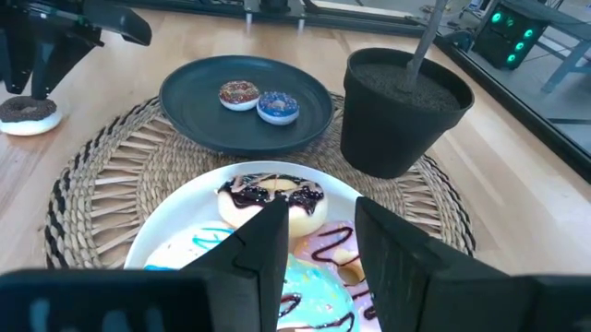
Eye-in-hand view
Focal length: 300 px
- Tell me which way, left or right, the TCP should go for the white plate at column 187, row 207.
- left
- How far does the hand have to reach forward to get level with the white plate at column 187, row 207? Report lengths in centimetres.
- 11.6 centimetres
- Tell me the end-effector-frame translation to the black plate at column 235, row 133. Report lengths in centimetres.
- left: 7.6 centimetres / down: 2.7 centimetres / forward: 22.1 centimetres
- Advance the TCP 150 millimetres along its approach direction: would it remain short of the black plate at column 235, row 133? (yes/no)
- yes
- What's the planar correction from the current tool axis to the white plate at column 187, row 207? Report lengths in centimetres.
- left: 9.6 centimetres / down: 6.0 centimetres
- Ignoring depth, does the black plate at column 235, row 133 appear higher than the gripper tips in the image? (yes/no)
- yes
